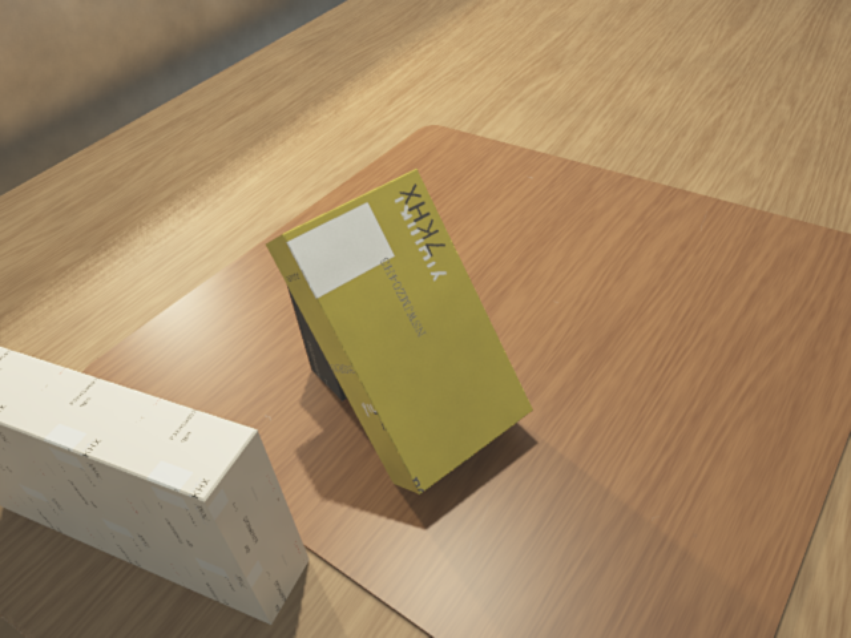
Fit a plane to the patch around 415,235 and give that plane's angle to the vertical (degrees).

37 deg

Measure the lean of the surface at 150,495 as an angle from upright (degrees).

0 deg

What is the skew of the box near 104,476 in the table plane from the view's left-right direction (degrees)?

24 deg

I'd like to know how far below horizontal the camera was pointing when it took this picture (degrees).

42 deg

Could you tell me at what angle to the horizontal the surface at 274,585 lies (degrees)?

90 deg

